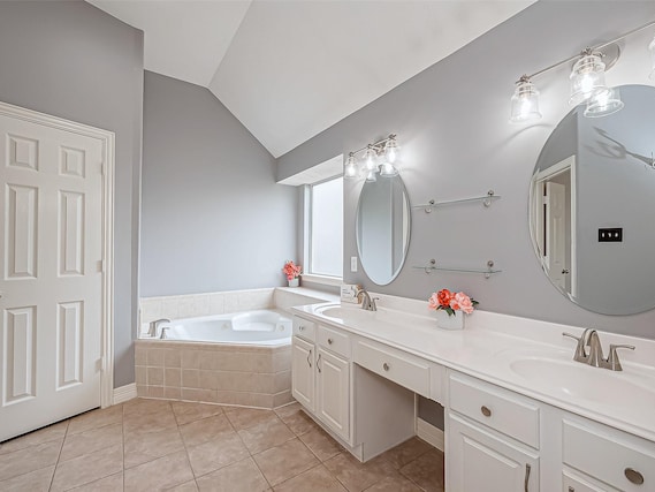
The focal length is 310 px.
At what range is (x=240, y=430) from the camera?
2122mm

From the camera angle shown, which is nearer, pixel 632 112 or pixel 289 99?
pixel 632 112

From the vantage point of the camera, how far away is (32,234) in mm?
2075

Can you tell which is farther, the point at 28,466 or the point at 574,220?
the point at 28,466

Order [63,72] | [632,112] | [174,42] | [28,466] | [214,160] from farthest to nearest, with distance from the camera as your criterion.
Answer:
[214,160] > [174,42] > [63,72] > [28,466] > [632,112]

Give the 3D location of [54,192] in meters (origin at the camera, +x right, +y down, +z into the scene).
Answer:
(-1.90, -0.37, 2.16)

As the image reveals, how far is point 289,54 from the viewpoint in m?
2.58

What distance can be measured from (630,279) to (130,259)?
315 centimetres

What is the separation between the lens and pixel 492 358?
4.14ft

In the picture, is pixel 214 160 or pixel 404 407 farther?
pixel 214 160

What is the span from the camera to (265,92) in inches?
124

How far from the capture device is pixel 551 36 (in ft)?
4.69

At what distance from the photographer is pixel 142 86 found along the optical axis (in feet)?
8.65

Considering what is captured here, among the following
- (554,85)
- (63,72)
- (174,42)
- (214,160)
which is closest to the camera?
(554,85)

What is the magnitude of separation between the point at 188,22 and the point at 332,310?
2.70 meters

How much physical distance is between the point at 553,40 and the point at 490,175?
25.6 inches

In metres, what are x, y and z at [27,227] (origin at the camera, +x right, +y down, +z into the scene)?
(-1.99, -0.12, 2.05)

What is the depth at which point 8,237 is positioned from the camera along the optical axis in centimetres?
198

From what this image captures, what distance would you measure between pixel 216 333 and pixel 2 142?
2.29m

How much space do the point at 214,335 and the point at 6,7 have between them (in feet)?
9.67

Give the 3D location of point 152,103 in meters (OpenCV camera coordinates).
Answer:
(-1.83, -1.50, 3.23)

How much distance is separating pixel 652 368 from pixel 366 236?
1.78 m

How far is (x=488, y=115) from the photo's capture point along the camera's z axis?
66.3 inches
